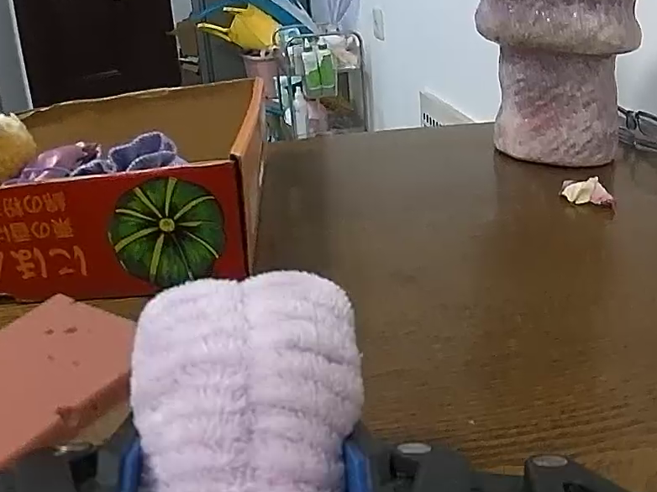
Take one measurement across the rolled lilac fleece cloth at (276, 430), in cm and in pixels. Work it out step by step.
Real span ~ 4.1 cm
Opposite edges: (138, 434), (352, 428)
Span in the image = sqrt((352 - 138)**2 + (434 - 428)**2) = 214 px
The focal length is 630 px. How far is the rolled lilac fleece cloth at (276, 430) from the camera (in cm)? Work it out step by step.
Distance = focal length * real span / span in the image = 630 * 4.1 / 214 = 12.1 cm
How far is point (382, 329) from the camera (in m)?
0.280
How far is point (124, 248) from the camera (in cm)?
31.5
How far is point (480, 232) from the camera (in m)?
0.357
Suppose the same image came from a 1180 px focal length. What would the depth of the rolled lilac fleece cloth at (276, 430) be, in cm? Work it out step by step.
Distance = focal length * real span / span in the image = 1180 * 4.1 / 214 = 22.6 cm
